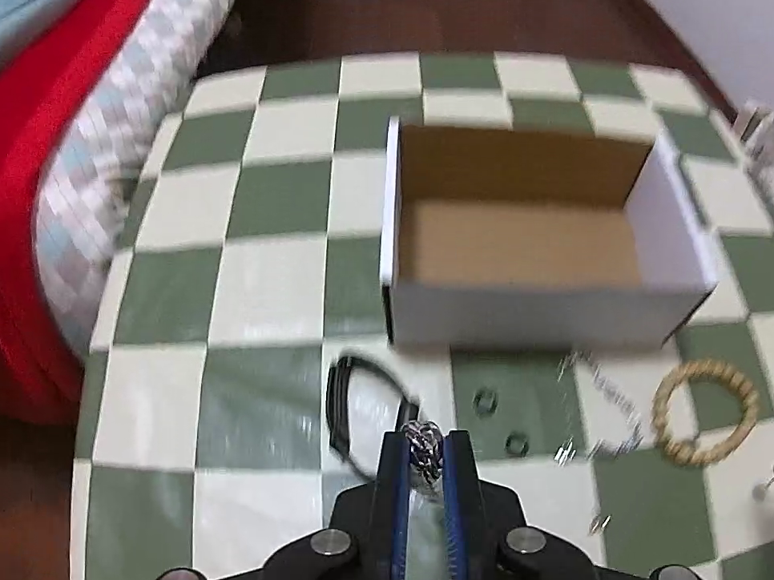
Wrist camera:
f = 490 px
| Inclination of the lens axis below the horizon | 58° |
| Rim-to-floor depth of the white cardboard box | 7 cm |
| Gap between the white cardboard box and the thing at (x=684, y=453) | 2 cm |
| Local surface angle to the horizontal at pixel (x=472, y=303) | 90° |
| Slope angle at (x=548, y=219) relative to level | 3° |
